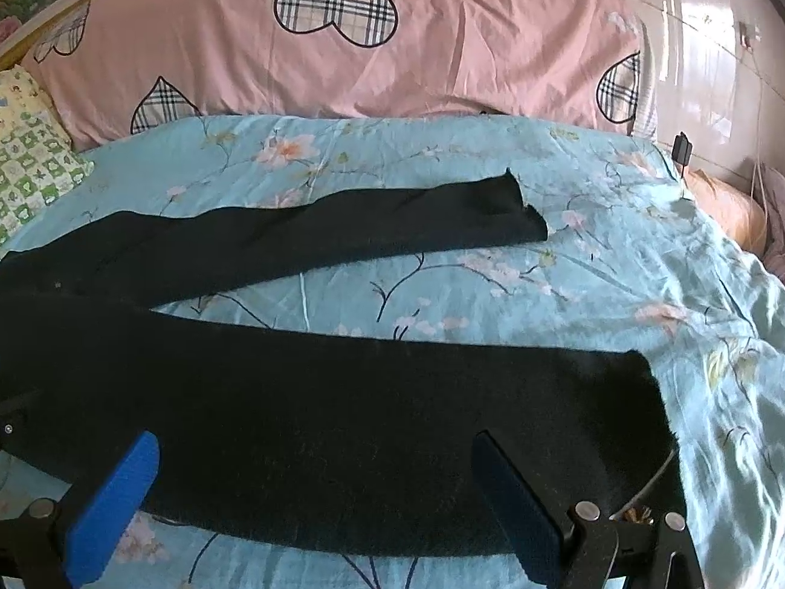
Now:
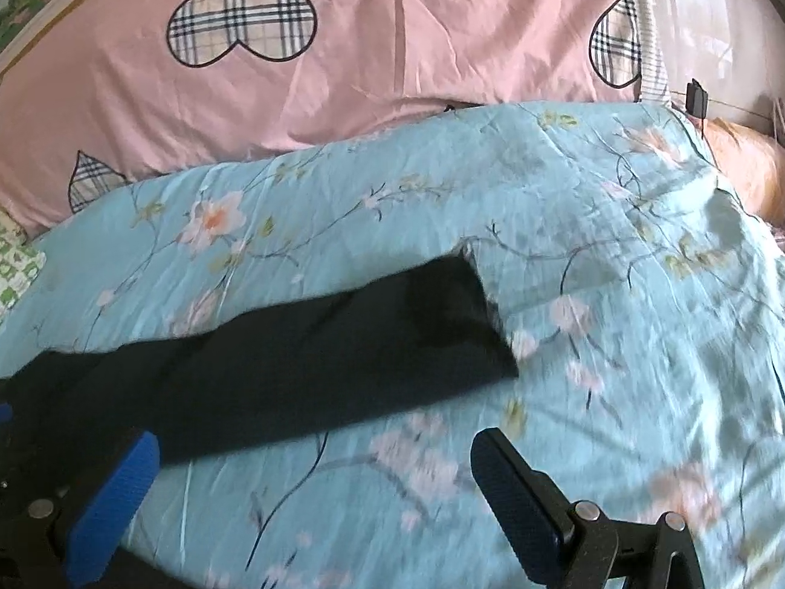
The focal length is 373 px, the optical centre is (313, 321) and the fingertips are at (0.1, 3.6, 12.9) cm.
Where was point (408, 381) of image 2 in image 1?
[477, 228]
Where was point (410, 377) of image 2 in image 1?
[477, 226]
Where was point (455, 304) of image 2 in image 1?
[502, 198]
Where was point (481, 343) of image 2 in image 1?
[522, 215]
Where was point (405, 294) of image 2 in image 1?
[465, 192]
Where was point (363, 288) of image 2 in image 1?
[434, 188]
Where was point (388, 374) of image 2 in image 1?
[462, 225]
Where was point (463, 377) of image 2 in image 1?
[513, 228]
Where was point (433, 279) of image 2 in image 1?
[485, 186]
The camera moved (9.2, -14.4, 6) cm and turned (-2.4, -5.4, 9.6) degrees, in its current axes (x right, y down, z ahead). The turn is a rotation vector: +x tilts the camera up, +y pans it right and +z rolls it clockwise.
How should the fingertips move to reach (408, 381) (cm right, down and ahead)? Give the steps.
In image 1: (477, 228)
Lens distortion: too large to triangulate
Depth ≈ 20.1 cm
Right of the camera = (x - centre x) * depth / focal length = (408 - 313) * 20.1 / 373 = 5.1 cm
Down from the camera = (y - centre y) * depth / focal length = (381 - 321) * 20.1 / 373 = 3.2 cm
From the fingertips = (right, down, depth) - fingertips = (5.1, 3.2, 20.1) - (0.1, 3.6, 12.9) = (5.0, -0.4, 7.2) cm
Between the fingers? no
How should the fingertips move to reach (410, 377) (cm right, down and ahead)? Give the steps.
In image 1: (477, 226)
Lens distortion: too large to triangulate
Depth ≈ 20.2 cm
Right of the camera ≈ 5.4 cm
Down from the camera ≈ 3.1 cm
From the fingertips = (right, down, depth) - fingertips = (5.4, 3.1, 20.2) - (0.1, 3.6, 12.9) = (5.3, -0.5, 7.3) cm
Between the fingers? no
